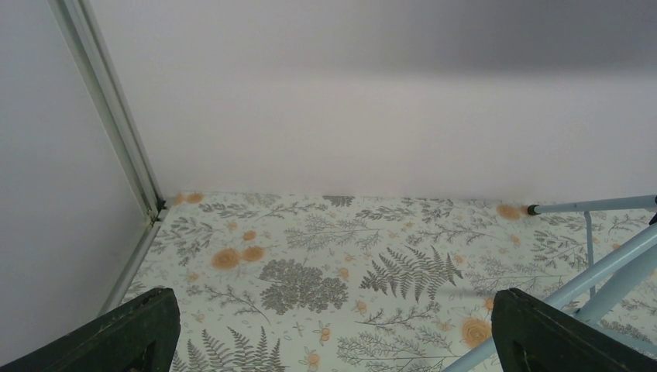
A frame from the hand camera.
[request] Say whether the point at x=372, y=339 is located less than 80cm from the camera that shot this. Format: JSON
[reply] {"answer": true}
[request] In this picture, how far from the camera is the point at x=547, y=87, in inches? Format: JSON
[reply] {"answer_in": 19.1}
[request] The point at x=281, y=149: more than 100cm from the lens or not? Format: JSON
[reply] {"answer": false}
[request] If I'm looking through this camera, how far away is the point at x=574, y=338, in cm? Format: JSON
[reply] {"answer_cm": 6.4}
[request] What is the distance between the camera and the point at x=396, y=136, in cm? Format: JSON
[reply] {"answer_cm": 54.1}
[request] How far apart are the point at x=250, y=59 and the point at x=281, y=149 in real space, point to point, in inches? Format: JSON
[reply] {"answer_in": 6.0}
